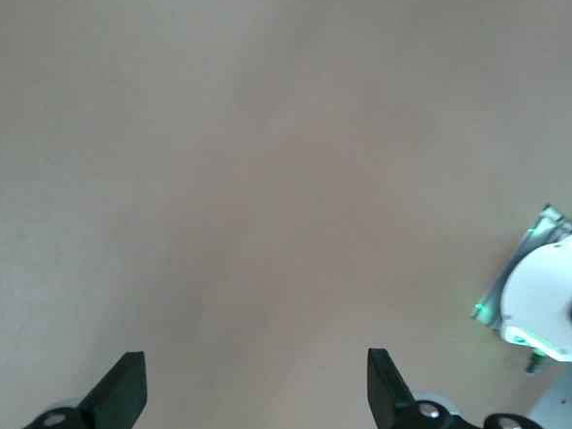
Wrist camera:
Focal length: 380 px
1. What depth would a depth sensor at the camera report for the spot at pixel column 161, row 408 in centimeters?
43.3 cm.
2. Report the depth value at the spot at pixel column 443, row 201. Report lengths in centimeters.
47.4 cm.
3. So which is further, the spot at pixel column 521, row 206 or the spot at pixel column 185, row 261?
The spot at pixel column 521, row 206.
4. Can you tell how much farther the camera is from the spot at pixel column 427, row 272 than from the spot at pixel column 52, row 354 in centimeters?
12.1 cm.
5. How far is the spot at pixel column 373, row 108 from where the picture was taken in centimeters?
40.9 cm.
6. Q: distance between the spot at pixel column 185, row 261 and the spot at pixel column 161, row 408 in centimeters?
18.6 cm.
